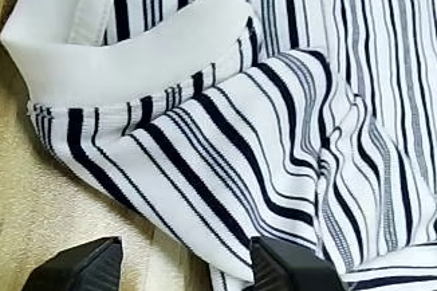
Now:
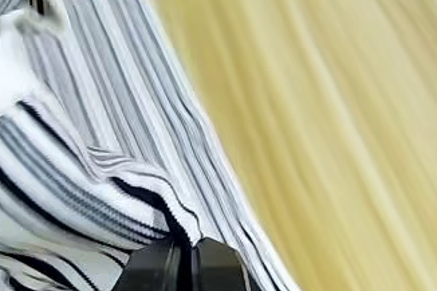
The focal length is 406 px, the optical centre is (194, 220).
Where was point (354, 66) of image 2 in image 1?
out of view
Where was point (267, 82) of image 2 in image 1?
out of view
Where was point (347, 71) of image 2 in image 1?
out of view
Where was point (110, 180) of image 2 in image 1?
moved
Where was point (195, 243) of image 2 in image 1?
on the gripper
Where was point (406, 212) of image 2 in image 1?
out of view
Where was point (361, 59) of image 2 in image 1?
out of view
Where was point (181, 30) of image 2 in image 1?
out of view
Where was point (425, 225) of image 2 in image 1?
out of view
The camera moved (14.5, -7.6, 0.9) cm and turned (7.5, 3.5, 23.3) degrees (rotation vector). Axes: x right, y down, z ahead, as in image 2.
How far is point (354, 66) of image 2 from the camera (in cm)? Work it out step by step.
Match in image 1: out of view, so can't triangulate
Depth ≈ 38.7 cm
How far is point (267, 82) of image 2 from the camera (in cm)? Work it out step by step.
Match in image 1: out of view, so can't triangulate
Depth ≈ 32.8 cm
